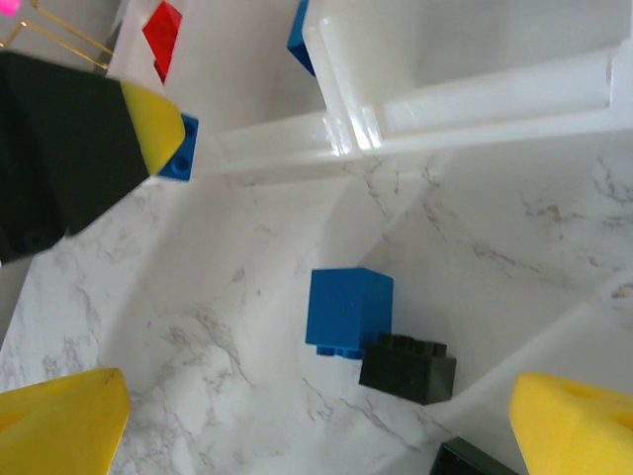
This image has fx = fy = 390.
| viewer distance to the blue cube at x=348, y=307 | 18.4 centimeters |
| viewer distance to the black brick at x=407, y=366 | 15.9 centimeters |
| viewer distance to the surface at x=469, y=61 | 20.9 centimeters |
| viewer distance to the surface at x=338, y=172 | 25.0 centimeters |
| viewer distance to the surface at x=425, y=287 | 19.6 centimeters |
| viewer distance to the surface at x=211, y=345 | 28.4 centimeters |
